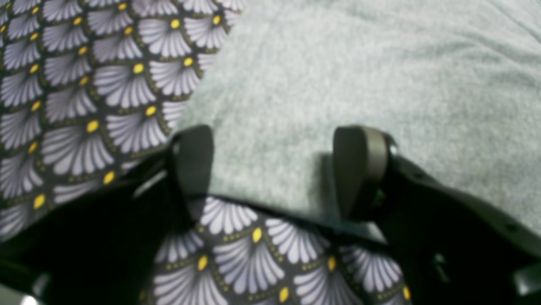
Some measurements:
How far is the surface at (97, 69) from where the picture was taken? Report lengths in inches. About 5.1in.
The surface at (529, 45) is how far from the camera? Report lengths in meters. About 0.183m.
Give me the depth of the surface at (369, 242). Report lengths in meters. About 0.113m.
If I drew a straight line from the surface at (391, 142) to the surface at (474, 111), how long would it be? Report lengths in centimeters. About 11.6cm.
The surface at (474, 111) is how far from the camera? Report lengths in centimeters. About 15.0cm.
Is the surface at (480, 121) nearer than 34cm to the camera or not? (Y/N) Y.
